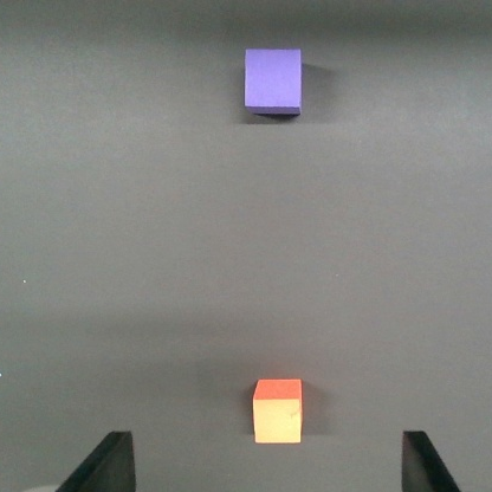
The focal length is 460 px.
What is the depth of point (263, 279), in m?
0.606
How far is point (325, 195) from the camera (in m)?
0.579
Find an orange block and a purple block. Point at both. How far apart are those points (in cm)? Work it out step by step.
Orange block: pixel (278, 415), depth ~ 58.4 cm
Purple block: pixel (271, 82), depth ~ 50.2 cm
Difference in the image plane ~ 39.0 cm
Depth difference = 58.4 - 50.2 = 8.2 cm
Straight-line distance = sqrt(difference in the image plane**2 + depth difference**2) = sqrt(39.0**2 + 8.2**2) = 39.9 cm
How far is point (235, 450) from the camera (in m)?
0.663
